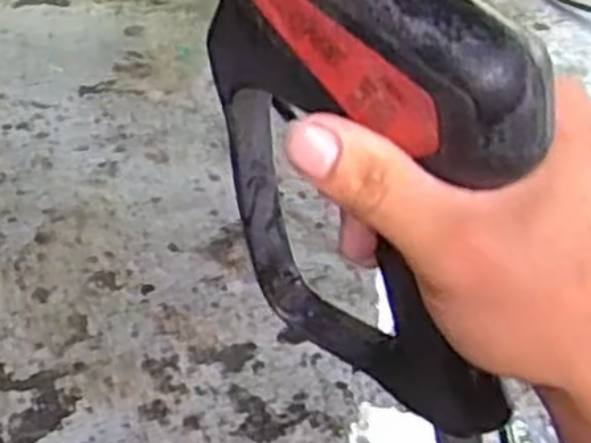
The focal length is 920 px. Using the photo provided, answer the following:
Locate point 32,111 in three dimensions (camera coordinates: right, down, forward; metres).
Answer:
(-0.507, -0.212, 1.748)

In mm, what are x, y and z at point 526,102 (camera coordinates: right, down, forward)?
(62, -32, 253)

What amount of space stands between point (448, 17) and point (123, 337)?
1.094m

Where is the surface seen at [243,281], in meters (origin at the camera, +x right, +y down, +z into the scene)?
(-0.076, 0.086, 1.356)

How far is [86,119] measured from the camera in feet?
5.692

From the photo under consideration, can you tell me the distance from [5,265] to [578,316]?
123.5cm

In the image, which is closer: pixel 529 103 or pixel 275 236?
pixel 529 103

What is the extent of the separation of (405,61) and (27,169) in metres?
1.436

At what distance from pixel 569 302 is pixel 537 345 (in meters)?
0.016

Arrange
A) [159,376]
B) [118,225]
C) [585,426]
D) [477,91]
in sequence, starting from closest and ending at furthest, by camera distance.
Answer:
[477,91], [585,426], [159,376], [118,225]

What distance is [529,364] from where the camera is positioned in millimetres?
281

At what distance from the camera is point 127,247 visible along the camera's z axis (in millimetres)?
1442

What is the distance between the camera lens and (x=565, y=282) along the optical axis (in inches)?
10.90

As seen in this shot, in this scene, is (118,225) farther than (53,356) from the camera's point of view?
Yes

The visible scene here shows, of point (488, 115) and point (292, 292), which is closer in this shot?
point (488, 115)

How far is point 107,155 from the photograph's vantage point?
1.653 metres

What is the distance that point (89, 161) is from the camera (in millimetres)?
1637

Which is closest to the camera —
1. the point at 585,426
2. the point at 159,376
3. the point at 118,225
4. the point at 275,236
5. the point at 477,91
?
the point at 477,91

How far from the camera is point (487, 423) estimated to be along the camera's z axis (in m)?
0.359

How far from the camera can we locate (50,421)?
1168 mm

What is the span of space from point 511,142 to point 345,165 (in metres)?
0.049

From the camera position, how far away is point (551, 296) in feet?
0.909

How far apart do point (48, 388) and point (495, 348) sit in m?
1.017
